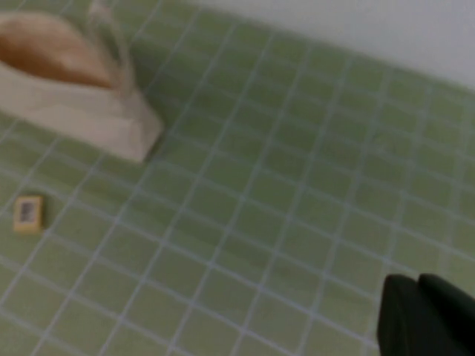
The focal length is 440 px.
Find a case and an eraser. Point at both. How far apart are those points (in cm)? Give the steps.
Case: at (75, 111), depth ~ 41.6 cm
Eraser: at (29, 213), depth ~ 41.2 cm
Offset in the image plane ~ 10.3 cm
Depth offset = 41.6 - 41.2 = 0.4 cm
Total distance = sqrt(offset in the image plane**2 + depth offset**2) = sqrt(10.3**2 + 0.4**2) = 10.3 cm
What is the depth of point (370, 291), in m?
0.41
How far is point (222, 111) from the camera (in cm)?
48.7
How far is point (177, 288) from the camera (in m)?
0.39
